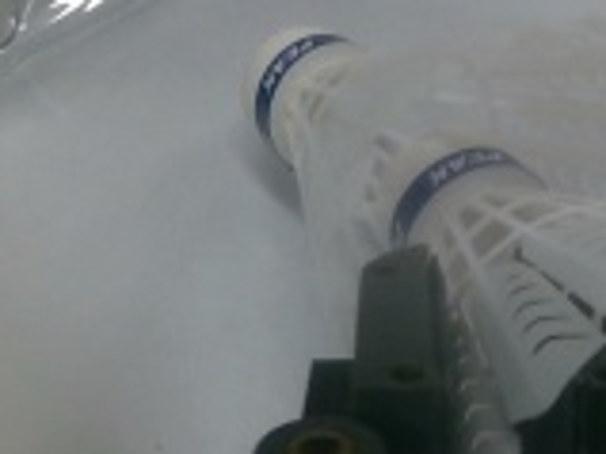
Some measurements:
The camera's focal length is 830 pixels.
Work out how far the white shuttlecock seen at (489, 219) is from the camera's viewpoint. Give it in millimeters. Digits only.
109
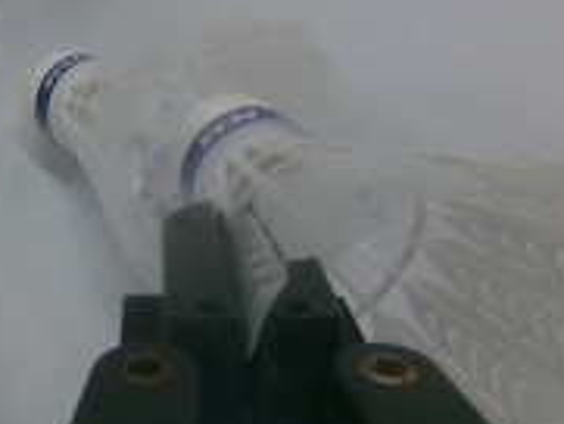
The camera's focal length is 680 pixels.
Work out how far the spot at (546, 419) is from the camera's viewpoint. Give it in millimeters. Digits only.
129
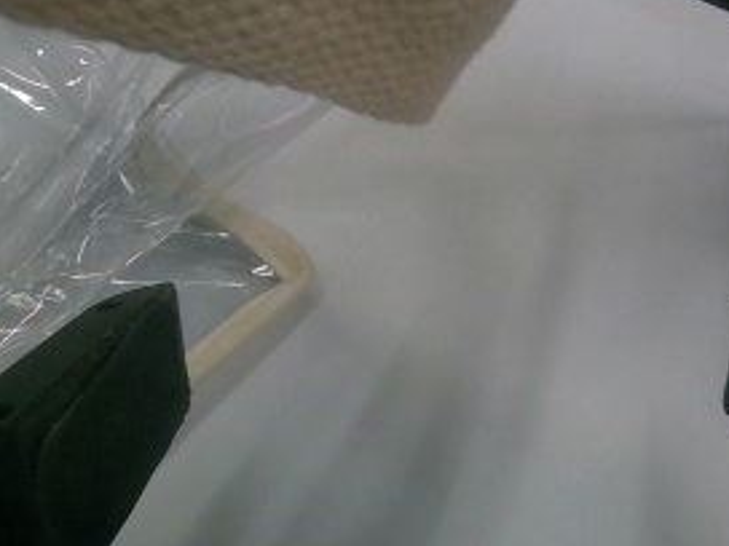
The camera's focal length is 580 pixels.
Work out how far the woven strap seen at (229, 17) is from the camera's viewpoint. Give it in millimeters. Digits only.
47
